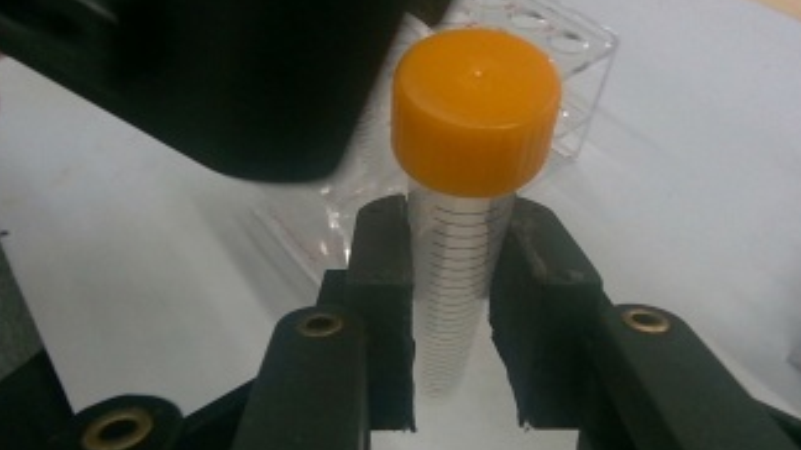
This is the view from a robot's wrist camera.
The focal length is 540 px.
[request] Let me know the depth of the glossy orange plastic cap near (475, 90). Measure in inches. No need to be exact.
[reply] 2 inches
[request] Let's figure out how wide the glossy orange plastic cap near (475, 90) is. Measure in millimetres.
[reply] 17 millimetres
